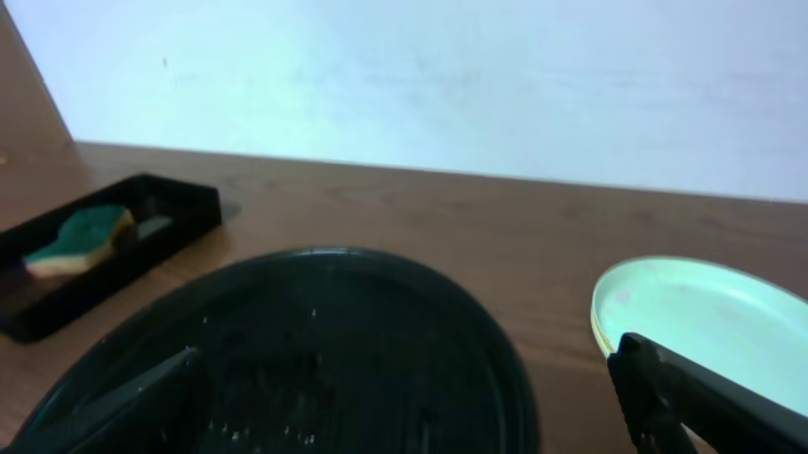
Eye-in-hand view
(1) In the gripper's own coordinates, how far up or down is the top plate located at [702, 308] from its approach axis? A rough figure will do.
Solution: down: 14 cm
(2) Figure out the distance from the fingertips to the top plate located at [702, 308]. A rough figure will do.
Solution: 38 cm
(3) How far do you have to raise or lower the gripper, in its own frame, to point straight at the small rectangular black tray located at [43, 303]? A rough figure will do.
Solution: down: 15 cm
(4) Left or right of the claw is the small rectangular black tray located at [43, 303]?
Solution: left
